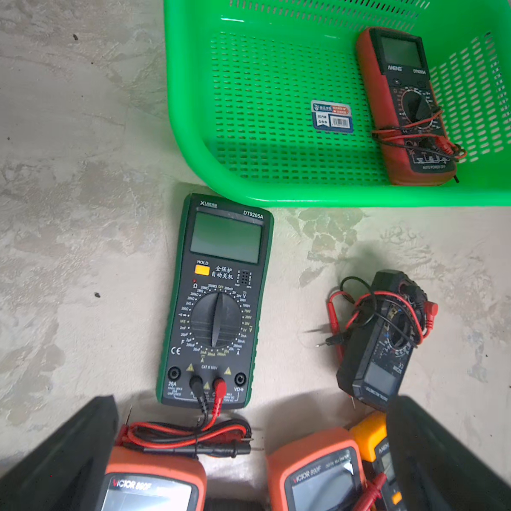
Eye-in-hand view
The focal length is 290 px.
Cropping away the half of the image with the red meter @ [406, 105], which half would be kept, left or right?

left

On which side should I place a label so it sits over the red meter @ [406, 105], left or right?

right

